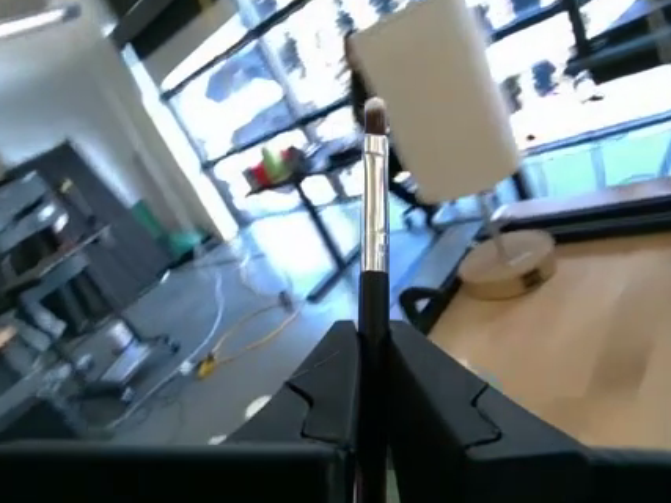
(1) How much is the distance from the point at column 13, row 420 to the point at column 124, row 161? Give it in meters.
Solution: Roughly 3.073 meters.
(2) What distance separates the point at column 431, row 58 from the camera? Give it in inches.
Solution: Roughly 24.3 inches.
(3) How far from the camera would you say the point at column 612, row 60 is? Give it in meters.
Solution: Roughly 1.072 meters.
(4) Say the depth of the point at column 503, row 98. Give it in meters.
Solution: Roughly 0.653 meters.
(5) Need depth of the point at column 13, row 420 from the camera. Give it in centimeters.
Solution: Roughly 228.7 centimeters.
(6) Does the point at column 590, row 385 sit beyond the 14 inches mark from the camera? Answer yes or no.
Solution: Yes.
